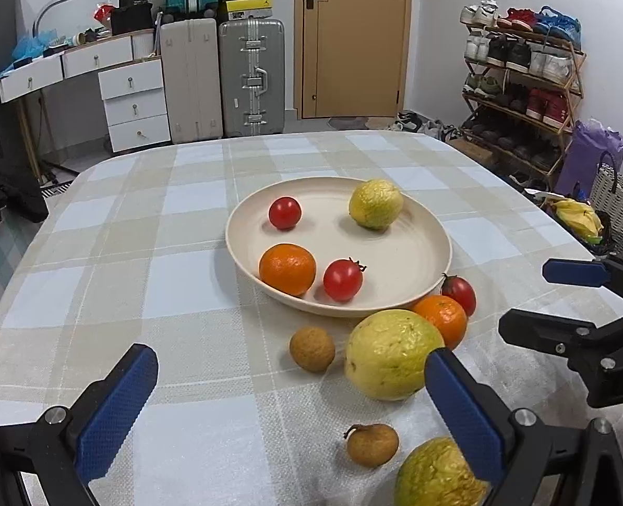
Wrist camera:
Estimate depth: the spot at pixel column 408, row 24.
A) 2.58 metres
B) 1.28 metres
A
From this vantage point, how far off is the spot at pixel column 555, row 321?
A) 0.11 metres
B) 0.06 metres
A
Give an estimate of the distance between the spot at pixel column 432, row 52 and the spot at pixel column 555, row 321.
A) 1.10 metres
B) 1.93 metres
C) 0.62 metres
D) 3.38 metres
D
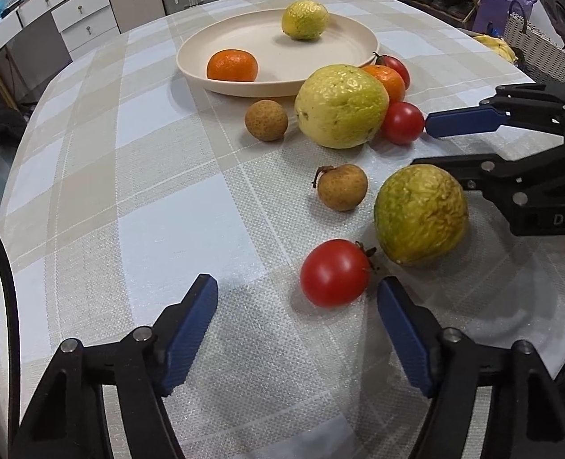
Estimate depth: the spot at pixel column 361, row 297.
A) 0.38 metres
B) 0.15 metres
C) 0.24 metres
B
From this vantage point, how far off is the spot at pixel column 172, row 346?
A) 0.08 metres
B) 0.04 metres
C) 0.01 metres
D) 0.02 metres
A
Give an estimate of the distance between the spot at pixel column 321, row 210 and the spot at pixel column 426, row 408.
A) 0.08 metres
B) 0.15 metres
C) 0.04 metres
B
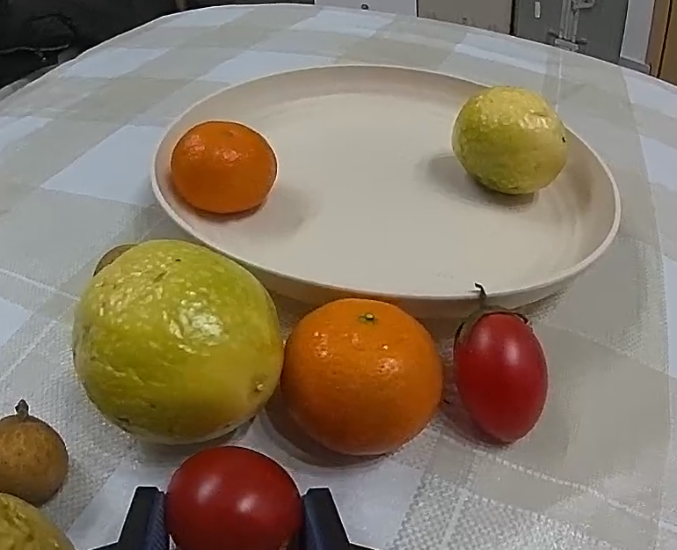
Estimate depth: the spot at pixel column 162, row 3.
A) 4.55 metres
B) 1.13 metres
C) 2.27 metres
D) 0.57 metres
C
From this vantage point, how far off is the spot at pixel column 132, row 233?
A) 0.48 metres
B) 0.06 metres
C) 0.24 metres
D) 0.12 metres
C
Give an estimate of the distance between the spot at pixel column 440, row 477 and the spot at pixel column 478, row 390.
0.03 metres
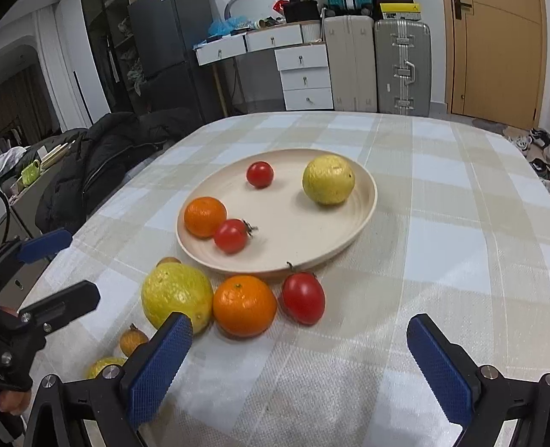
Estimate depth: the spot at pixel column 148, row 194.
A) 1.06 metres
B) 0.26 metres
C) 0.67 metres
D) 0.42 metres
D
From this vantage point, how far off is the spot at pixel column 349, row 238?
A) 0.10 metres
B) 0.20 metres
B
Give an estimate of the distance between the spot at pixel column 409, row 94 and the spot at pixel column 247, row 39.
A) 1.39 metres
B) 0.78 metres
A
